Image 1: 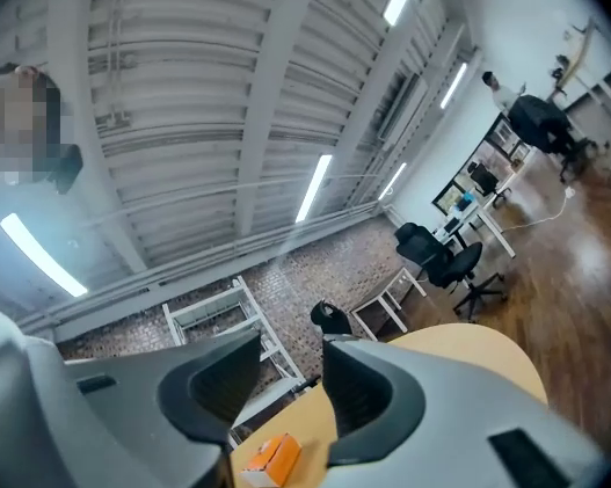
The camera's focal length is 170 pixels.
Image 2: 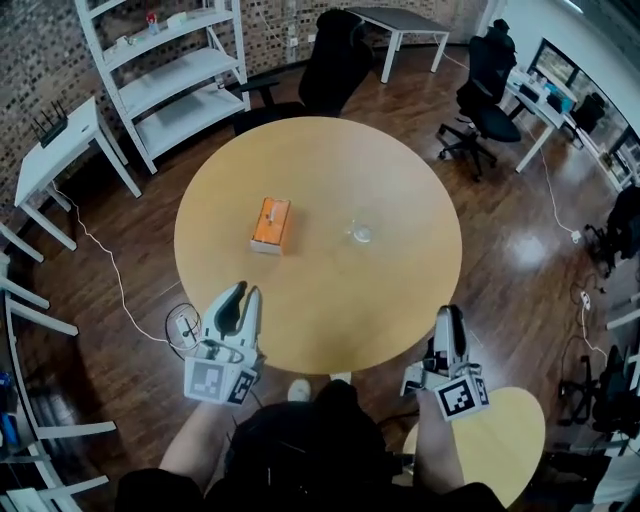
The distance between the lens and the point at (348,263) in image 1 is 386 cm.
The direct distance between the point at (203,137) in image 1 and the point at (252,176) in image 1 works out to 70 cm.
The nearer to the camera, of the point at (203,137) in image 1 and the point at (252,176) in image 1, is the point at (203,137) in image 1.
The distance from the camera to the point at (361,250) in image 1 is 428 cm.
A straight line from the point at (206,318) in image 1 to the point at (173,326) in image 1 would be 74 cm long.
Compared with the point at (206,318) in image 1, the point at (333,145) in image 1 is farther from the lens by 67 cm.
